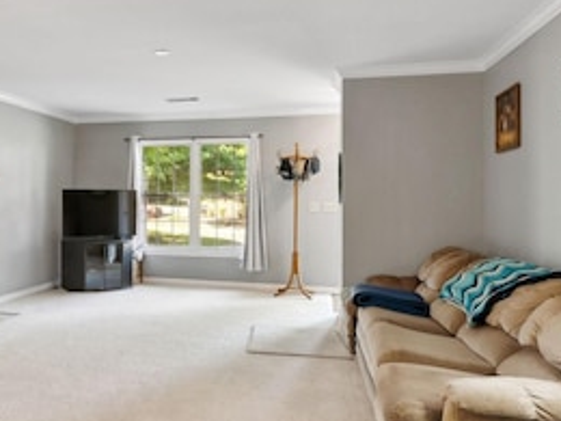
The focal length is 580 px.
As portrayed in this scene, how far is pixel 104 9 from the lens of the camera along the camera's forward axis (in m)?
3.52

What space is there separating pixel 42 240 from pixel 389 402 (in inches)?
232

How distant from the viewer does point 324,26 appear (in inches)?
168

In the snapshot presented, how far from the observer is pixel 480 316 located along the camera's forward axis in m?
3.80

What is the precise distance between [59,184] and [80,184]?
506 millimetres

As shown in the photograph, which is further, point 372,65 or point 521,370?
point 372,65

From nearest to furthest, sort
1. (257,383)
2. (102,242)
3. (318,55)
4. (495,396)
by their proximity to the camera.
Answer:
(495,396) < (257,383) < (318,55) < (102,242)

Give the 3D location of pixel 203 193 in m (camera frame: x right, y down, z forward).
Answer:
(-1.13, -0.25, 8.22)

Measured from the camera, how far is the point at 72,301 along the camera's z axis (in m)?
6.61

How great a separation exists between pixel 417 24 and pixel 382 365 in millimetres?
2415

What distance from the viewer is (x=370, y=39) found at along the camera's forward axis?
467cm

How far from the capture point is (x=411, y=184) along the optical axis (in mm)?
5644

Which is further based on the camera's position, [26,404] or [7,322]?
[7,322]

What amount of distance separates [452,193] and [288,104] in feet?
8.79

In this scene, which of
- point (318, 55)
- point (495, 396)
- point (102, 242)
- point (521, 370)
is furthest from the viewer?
point (102, 242)

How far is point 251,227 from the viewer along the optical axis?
7.95m

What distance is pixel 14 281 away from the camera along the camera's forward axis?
658 cm

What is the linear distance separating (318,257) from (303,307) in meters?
1.24

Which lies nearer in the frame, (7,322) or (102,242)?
(7,322)

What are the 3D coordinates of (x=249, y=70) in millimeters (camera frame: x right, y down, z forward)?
(-339, -1311, 5529)

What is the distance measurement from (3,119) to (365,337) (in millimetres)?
4654

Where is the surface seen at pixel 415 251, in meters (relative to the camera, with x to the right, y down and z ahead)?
(1.09, 0.36, 5.67)

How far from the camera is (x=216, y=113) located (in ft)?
26.2
